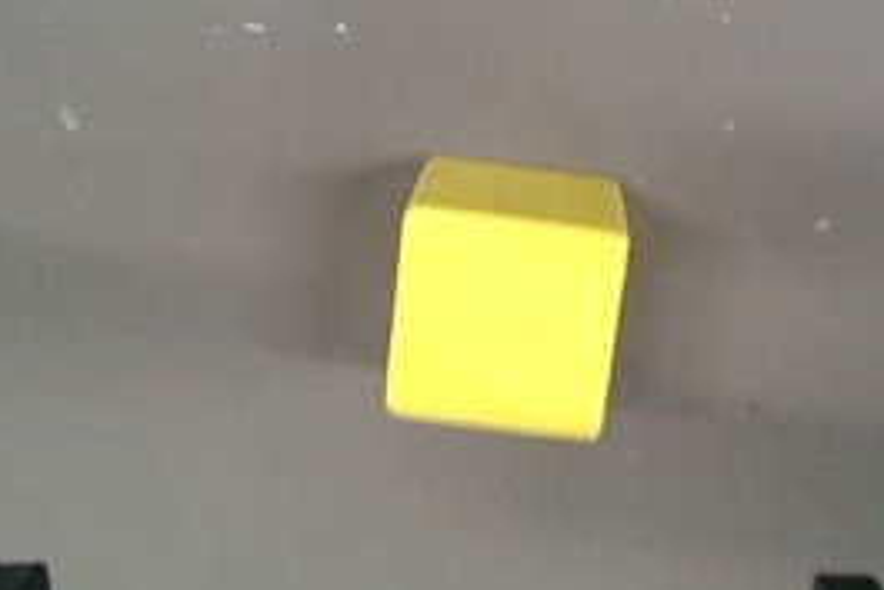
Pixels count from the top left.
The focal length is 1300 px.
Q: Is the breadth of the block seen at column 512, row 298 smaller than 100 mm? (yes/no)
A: yes
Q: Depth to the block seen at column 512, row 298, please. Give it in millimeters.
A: The camera's distance to the block seen at column 512, row 298 comes out to 288 mm.
